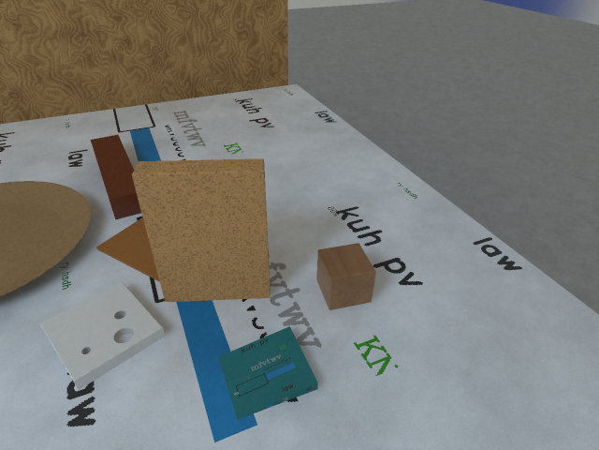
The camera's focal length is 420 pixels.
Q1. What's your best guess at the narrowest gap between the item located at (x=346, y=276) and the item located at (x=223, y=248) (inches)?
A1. 1.5 in.

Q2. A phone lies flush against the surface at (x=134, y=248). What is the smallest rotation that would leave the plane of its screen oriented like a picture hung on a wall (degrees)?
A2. 90°.

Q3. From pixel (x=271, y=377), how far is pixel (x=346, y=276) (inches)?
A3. 3.3 in.

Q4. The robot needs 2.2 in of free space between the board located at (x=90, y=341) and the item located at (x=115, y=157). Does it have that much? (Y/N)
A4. Y.

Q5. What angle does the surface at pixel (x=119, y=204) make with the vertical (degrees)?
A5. 0°.

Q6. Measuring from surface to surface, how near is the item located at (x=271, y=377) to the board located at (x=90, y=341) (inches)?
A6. 1.7 in.

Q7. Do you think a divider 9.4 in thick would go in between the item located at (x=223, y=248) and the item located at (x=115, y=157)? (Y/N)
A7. N.

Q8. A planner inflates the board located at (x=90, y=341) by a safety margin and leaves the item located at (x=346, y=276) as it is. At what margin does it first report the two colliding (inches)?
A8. 4.7 in.

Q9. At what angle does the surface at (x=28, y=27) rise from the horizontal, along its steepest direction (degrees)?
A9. 90°.

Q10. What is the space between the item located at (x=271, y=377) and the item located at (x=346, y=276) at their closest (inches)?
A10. 1.4 in.

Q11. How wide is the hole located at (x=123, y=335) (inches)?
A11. 0.5 in.

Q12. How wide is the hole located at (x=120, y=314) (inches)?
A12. 0.3 in.

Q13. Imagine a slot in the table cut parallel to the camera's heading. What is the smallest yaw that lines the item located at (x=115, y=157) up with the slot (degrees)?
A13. 29°.

